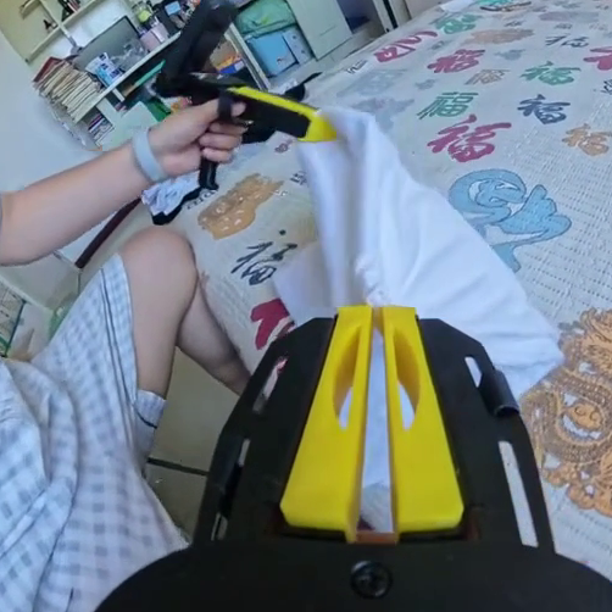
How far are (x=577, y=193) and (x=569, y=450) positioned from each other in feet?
1.06

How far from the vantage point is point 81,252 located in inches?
128.72

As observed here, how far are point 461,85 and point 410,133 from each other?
0.671ft

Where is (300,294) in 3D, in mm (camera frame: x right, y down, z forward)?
(-8, -16, 467)

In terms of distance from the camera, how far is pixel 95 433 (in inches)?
16.02

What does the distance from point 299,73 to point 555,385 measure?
10.508ft

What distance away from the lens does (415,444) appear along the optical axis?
0.223 ft

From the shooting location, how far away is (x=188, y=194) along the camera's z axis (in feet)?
3.00

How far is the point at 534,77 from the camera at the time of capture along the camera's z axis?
0.51 m

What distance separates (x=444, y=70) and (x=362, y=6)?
9.114ft

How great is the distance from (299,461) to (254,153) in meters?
0.97

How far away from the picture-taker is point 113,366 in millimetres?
497

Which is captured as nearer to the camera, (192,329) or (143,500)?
(143,500)

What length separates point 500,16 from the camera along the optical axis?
812 millimetres

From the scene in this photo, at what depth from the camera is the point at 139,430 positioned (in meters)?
0.51

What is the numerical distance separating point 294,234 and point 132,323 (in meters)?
0.32

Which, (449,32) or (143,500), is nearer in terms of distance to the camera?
(143,500)

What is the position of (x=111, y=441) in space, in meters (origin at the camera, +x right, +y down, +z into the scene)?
(-0.270, 0.176, 0.416)

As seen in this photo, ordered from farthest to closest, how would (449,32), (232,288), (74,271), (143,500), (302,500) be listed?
(74,271) → (449,32) → (232,288) → (143,500) → (302,500)

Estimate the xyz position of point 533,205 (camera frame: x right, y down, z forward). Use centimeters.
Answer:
(28.2, -13.2, 36.1)

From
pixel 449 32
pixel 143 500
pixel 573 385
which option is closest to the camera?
pixel 573 385

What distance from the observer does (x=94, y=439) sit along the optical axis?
399 millimetres

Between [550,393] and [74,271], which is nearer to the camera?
[550,393]
